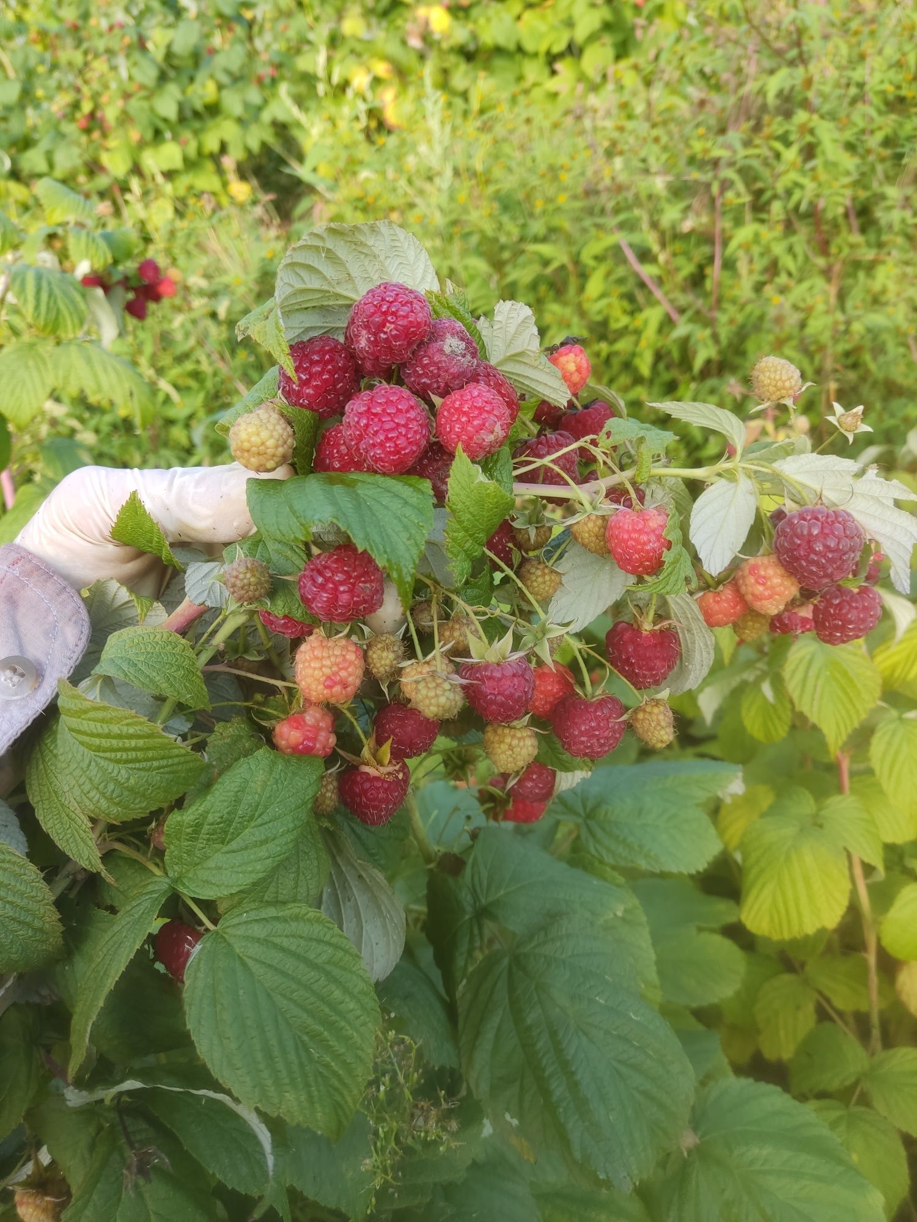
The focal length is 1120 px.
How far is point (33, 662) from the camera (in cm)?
29.9
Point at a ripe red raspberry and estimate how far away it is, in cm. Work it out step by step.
Pixel: (818, 545)
Opposite edges: (774, 545), (862, 545)
Span in pixels = 862 - 774 = 88 px
Actual span ≈ 2.1 cm
Depth = focal length × actual span / span in pixels = 1120 × 2.1 / 88 = 26.7 cm
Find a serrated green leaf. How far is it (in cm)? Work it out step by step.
Pixel: (573, 1053)
Opposite edges: (490, 953), (656, 1156)
Span in pixels = √((656 - 490)² + (1156 - 953)²) = 262 px
Actual span ≈ 8.1 cm
Depth = focal length × actual span / span in pixels = 1120 × 8.1 / 262 = 34.6 cm
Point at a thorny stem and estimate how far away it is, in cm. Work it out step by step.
Pixel: (864, 918)
Opposite edges: (842, 751), (879, 1050)
Span in pixels = √((879 - 842)² + (1050 - 751)²) = 301 px
Actual span ≈ 13.9 cm
Depth = focal length × actual span / span in pixels = 1120 × 13.9 / 301 = 51.7 cm
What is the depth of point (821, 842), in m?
0.469
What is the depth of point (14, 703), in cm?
29.5
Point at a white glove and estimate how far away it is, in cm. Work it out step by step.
Pixel: (165, 503)
Opposite edges: (21, 545), (292, 471)
Span in pixels = √((292 - 21)² + (545 - 471)²) = 281 px
Actual span ≈ 8.2 cm
Depth = focal length × actual span / span in pixels = 1120 × 8.2 / 281 = 32.7 cm
